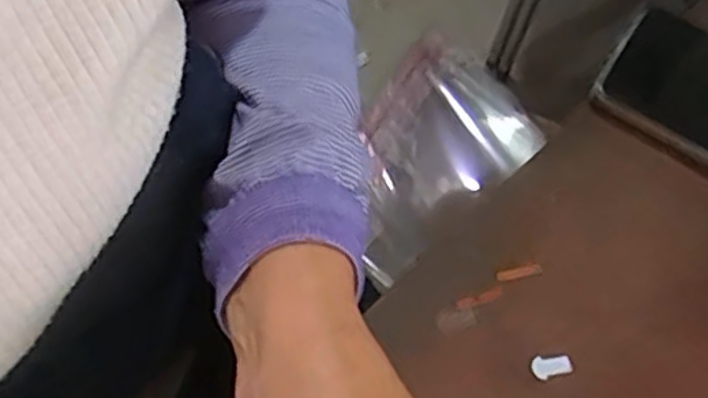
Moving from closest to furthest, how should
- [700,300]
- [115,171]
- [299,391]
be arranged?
1. [299,391]
2. [115,171]
3. [700,300]

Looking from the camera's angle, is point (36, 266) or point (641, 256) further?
point (641, 256)

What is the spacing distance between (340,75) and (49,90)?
0.14 m

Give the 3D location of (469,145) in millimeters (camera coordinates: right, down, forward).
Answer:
(133, -63, 913)

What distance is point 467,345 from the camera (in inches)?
14.12

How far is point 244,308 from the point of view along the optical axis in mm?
282

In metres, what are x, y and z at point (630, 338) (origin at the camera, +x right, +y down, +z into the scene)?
(0.126, 0.064, 0.368)

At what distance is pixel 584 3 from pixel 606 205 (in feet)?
4.39

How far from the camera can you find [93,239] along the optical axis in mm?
278

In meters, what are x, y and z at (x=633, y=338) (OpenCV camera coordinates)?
(0.128, 0.064, 0.369)

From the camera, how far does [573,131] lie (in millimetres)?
425

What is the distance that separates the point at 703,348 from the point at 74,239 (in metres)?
0.28

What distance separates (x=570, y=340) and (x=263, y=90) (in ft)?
0.59

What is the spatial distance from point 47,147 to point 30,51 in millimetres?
31

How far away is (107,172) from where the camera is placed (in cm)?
26.6

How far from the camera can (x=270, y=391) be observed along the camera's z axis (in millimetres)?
251

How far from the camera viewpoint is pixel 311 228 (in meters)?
0.28

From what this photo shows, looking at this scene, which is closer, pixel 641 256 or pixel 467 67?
pixel 641 256

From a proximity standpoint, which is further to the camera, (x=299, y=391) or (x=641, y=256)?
(x=641, y=256)

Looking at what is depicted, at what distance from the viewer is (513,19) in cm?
135.0

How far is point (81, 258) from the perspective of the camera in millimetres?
279

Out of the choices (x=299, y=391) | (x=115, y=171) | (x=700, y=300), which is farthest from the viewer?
(x=700, y=300)

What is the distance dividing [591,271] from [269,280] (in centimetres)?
18.0
